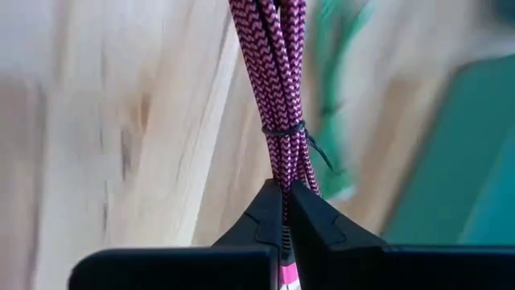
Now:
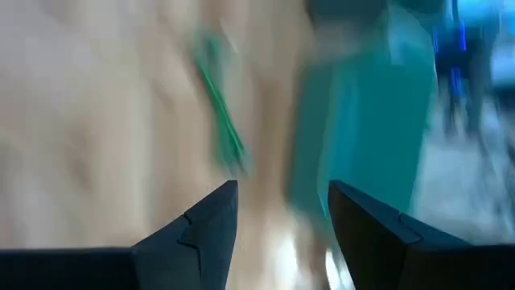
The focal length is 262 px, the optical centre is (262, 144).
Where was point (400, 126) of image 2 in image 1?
out of view
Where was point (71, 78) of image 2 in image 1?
[158, 66]
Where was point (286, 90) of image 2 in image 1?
[411, 131]
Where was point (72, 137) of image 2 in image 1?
[141, 139]
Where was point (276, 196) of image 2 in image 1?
hidden
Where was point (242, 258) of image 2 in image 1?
out of view
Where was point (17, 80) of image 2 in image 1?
[98, 58]
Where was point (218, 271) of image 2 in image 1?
on the gripper
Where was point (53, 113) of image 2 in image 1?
[127, 105]
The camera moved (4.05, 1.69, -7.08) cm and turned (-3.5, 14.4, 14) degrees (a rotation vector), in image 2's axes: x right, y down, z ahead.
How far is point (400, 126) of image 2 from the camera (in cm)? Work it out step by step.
Match in image 1: out of view, so can't triangulate
Depth by eye ≈ 40.5 cm
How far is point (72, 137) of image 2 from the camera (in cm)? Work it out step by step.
Match in image 1: (141, 139)
Lens distortion: small
Corrected for the turn = (141, 139) rotated by (3.5, -14.4, -14) degrees = (50, 164)
Shift in y = 164 - 137 = 27 px
Pixels from centre = 164 - 144 = 20 px
Depth = (focal length × move down - pixels from centre × move ahead) / shift = (262 × 1.69 - 20 × (-7.08)) / 27 = (442.78 - (-141.6)) / 27 = 584.38 / 27 = 21.6 cm
